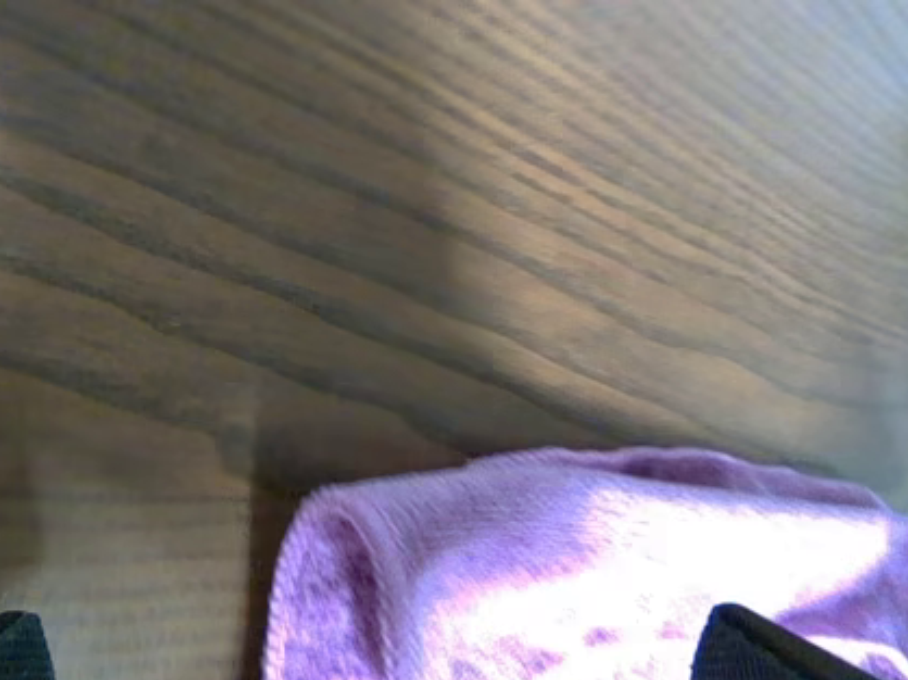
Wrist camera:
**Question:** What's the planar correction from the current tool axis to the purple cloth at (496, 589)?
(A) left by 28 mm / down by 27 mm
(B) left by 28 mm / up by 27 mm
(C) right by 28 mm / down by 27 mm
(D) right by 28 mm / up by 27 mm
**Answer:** C

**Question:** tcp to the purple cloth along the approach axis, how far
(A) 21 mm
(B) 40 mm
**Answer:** B

